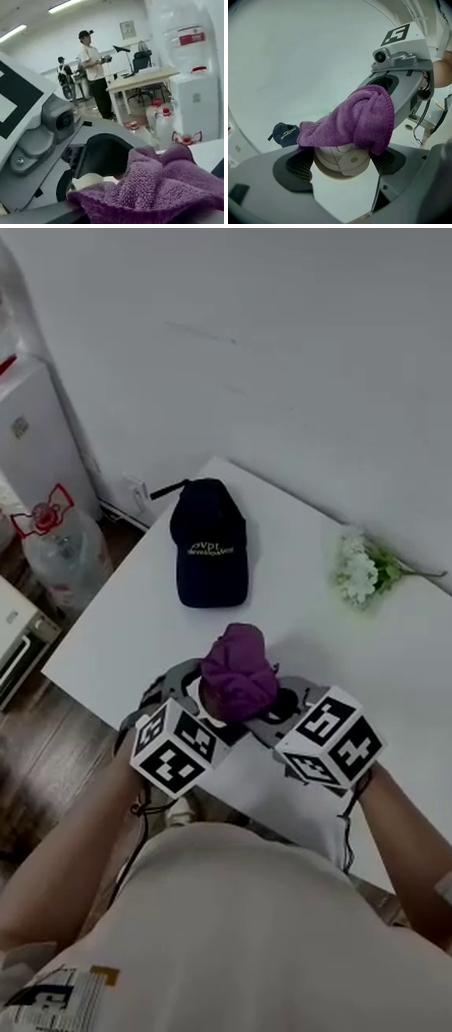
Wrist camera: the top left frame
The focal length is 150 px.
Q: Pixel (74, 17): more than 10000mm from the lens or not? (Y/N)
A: N.
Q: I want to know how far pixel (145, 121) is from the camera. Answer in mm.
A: 2426mm or so.
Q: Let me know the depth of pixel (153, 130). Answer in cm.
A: The camera is 153.7cm from pixel (153, 130).
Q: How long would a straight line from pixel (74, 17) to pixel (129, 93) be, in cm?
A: approx 284.5cm
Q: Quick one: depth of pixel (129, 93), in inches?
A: About 146.3in.
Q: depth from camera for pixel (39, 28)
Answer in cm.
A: I'd say 439.6cm.
